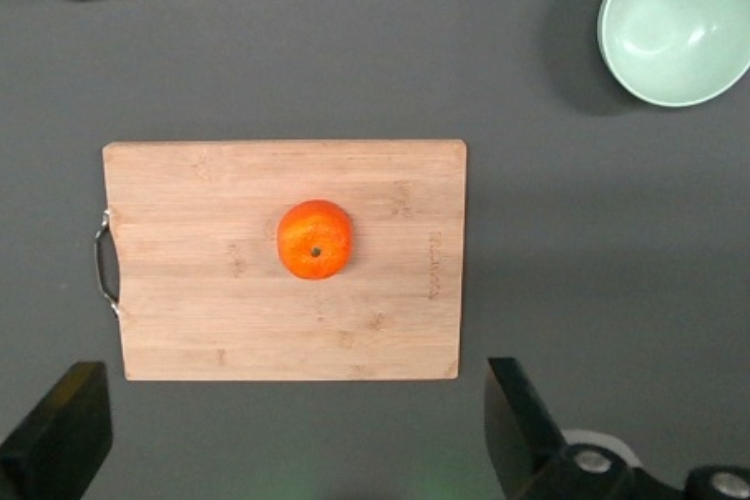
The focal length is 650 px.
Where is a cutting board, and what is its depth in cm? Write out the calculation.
Location: (211, 309)
Opposite edges: (117, 262), (461, 259)
Size in pixels = √((461 - 117)² + (262 - 259)²) = 344 px
Real size ≈ 32.5 cm
Distance from the camera = focal length × real size / size in pixels = 650 × 32.5 / 344 = 61.4 cm
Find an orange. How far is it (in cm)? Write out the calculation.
Location: (314, 233)
Opposite edges: (315, 200), (315, 278)
Size in pixels = 278 - 200 = 78 px
Real size ≈ 6.8 cm
Distance from the camera = focal length × real size / size in pixels = 650 × 6.8 / 78 = 56.7 cm
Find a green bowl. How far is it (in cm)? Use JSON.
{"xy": [684, 14], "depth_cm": 55.9}
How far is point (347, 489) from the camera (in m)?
0.67
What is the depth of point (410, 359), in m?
0.63
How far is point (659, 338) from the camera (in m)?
0.64
